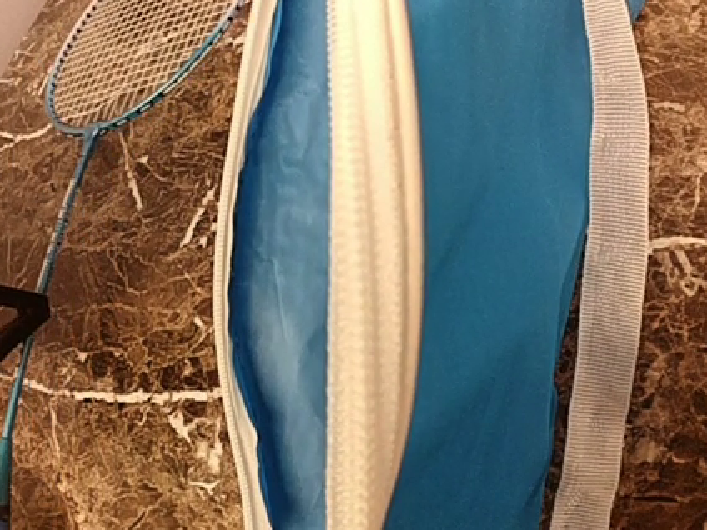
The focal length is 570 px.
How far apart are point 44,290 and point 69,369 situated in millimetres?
74

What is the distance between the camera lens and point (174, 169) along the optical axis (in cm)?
35.3

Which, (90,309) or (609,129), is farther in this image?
(90,309)

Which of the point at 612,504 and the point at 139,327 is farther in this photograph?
the point at 139,327

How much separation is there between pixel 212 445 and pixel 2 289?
152 millimetres

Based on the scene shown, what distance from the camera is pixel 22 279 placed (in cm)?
38.6

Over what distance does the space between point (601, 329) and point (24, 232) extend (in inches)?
16.35

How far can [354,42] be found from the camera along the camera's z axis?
7.3 cm

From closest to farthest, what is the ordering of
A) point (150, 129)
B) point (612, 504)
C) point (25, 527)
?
point (612, 504)
point (25, 527)
point (150, 129)

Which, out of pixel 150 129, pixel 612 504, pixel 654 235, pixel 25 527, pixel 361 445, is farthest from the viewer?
pixel 150 129

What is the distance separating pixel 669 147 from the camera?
228 mm

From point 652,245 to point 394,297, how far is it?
189 mm

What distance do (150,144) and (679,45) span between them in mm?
334

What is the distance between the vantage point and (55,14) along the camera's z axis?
1.858ft

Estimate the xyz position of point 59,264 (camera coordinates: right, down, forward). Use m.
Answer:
(-0.209, -0.001, 0.370)

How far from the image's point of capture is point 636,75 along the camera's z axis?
234 mm

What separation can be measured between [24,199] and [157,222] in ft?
0.60

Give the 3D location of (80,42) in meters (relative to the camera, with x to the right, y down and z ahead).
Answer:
(-0.271, -0.223, 0.498)

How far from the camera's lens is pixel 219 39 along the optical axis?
0.39 metres

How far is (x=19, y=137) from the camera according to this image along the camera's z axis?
0.48 meters

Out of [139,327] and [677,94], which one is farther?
[139,327]

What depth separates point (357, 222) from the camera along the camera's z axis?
7.0 cm

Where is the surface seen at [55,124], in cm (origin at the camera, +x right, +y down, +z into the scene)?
(-26.3, -12.6, 45.0)
